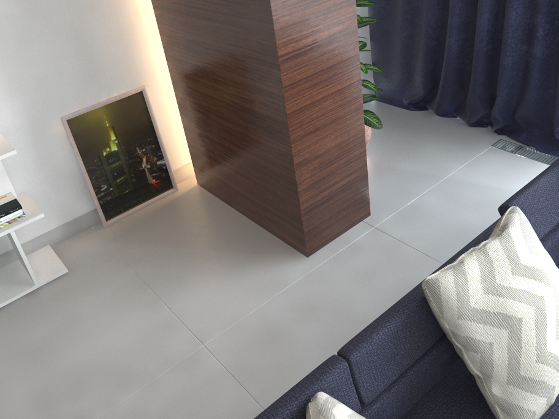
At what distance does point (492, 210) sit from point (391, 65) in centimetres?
153

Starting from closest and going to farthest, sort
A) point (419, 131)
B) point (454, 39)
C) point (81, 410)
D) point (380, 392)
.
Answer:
1. point (380, 392)
2. point (81, 410)
3. point (454, 39)
4. point (419, 131)

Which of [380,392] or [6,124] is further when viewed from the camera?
[6,124]

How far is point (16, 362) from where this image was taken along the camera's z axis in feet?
7.92

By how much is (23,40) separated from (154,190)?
3.72 ft

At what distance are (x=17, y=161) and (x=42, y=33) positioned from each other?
26.3 inches

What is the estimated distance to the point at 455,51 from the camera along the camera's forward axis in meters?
3.35

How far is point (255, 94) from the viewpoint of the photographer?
7.78 feet

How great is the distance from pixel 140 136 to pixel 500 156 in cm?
212

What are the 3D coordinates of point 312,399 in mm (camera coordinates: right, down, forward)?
(80, 452, 1351)

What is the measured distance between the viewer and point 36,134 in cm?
278

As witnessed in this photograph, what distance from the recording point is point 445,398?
1.65 m

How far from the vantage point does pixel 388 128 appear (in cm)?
367

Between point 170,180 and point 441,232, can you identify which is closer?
point 441,232

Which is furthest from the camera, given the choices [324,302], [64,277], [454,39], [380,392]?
[454,39]

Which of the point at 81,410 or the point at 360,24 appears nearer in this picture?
the point at 81,410

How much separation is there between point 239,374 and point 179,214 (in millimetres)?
1231

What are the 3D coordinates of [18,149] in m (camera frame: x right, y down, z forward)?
(-1.34, -0.31, 2.75)

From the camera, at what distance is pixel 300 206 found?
2.53m

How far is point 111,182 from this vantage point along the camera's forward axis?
3.11 m

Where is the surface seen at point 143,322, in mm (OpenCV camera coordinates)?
(-613, 506, 2502)

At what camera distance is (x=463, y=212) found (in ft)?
9.26

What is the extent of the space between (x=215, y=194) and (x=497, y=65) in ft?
6.22
